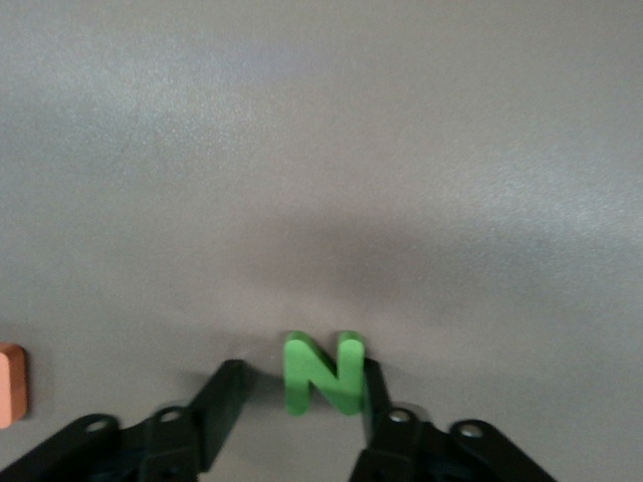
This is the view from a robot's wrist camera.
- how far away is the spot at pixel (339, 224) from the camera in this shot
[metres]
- Close to 0.144 metres.
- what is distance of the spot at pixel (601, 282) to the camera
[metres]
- It's about 0.149 metres away.
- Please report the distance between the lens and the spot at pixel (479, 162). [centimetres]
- It's 14.1 centimetres away.
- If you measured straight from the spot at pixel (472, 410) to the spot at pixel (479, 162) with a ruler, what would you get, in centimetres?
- roughly 9.9 centimetres
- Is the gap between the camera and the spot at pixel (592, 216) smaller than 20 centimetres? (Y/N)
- Y
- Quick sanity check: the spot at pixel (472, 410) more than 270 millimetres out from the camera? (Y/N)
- N
